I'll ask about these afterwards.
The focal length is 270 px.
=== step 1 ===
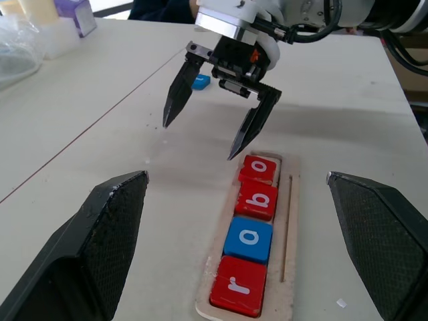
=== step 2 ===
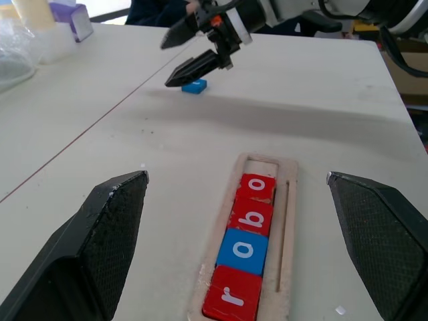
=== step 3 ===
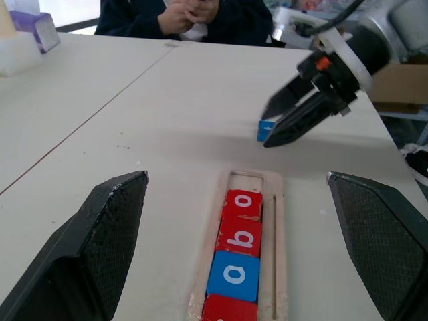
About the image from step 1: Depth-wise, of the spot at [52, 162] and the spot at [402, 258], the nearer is the spot at [402, 258].
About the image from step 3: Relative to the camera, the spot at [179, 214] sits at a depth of 8 inches.
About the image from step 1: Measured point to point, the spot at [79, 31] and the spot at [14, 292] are 25 inches apart.
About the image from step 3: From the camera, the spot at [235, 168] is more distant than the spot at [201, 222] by 2 inches.
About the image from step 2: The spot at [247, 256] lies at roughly 7 inches from the camera.
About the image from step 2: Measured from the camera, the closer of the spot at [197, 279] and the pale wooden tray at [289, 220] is the spot at [197, 279].
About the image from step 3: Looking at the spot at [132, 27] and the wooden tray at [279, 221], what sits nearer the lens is the wooden tray at [279, 221].
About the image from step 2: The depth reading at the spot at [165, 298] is 6 inches.
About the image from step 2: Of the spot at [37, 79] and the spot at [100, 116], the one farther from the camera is the spot at [37, 79].
